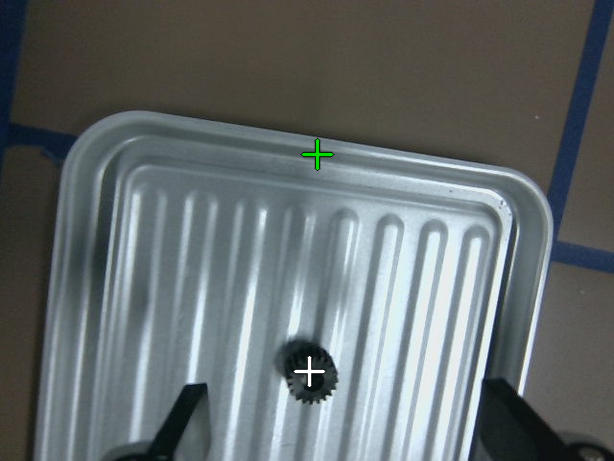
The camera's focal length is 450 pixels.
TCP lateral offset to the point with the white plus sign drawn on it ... Left: 12 millimetres.
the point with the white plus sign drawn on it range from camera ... 185 millimetres.
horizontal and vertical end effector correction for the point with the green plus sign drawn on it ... Left: 9 millimetres and up: 85 millimetres.
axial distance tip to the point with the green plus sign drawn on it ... 32 millimetres.
